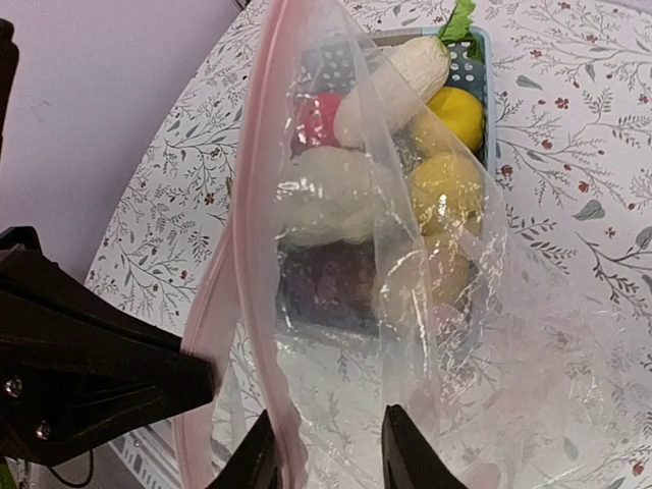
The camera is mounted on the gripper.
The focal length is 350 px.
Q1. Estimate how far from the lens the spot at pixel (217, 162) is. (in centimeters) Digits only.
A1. 45.9

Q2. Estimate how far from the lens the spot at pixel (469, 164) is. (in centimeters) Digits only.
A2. 25.0

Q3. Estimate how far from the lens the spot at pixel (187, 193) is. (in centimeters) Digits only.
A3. 46.3

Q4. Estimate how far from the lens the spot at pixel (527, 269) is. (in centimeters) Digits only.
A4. 26.0

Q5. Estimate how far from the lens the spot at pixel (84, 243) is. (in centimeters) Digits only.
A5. 54.2

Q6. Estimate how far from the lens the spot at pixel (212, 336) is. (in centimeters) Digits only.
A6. 9.6

